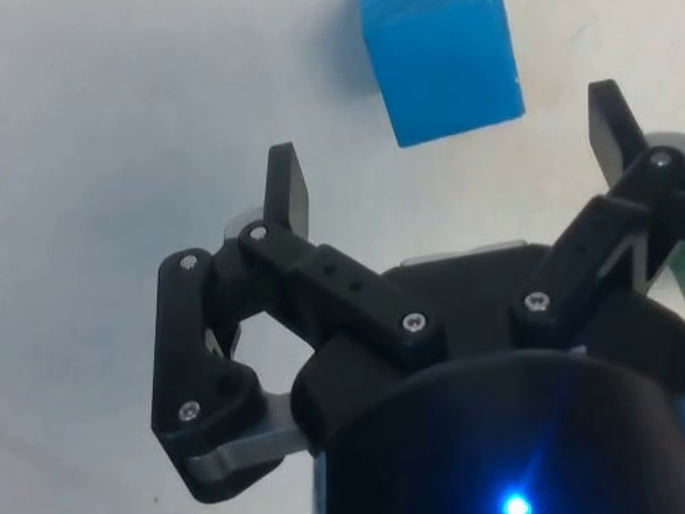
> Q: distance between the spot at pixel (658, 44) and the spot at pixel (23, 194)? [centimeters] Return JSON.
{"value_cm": 29}
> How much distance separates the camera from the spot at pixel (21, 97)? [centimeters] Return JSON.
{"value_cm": 37}
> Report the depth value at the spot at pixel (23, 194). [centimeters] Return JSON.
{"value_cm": 40}
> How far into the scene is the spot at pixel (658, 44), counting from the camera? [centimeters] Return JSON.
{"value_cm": 34}
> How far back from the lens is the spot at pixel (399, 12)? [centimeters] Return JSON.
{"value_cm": 29}
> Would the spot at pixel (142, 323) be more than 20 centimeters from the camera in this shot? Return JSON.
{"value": true}
